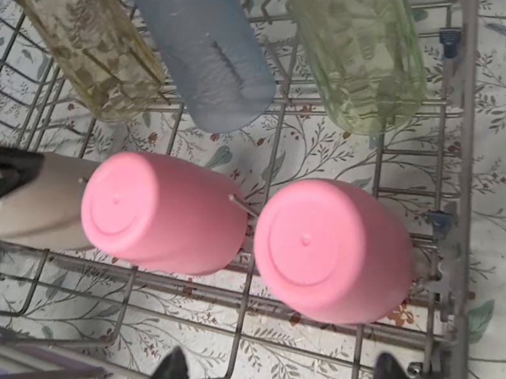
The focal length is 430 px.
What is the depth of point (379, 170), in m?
0.32
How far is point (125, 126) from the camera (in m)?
0.48
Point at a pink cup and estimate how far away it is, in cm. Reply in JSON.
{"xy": [158, 213], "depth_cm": 24.9}
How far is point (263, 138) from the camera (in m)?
0.41
